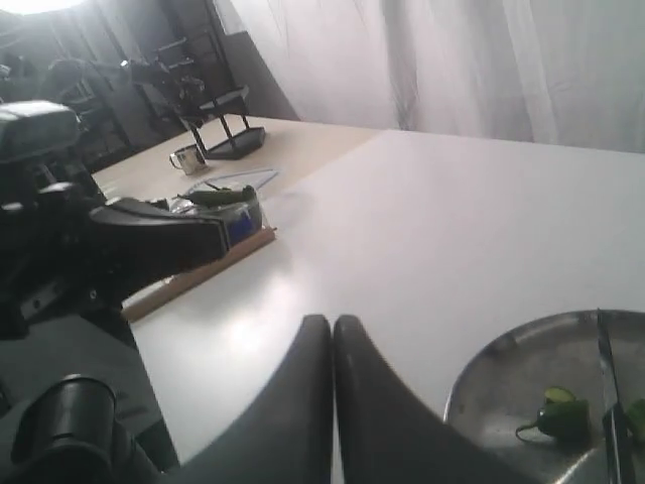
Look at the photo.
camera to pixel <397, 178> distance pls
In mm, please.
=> 1024 mm
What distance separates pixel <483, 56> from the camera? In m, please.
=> 1.078 m
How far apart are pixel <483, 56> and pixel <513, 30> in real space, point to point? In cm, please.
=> 11.0 cm
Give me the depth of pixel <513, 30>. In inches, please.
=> 38.2 in
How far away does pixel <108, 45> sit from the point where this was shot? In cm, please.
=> 328.3 cm
